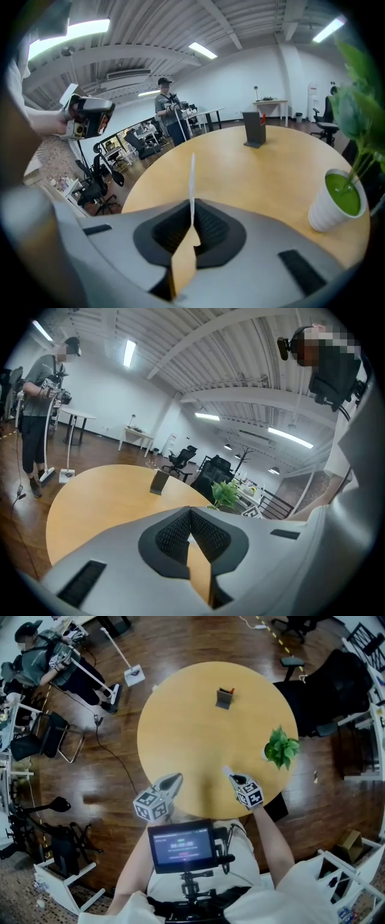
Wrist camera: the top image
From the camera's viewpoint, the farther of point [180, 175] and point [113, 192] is point [113, 192].
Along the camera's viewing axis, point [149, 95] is 4.2 metres out.
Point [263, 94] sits 2.4 metres from the camera.
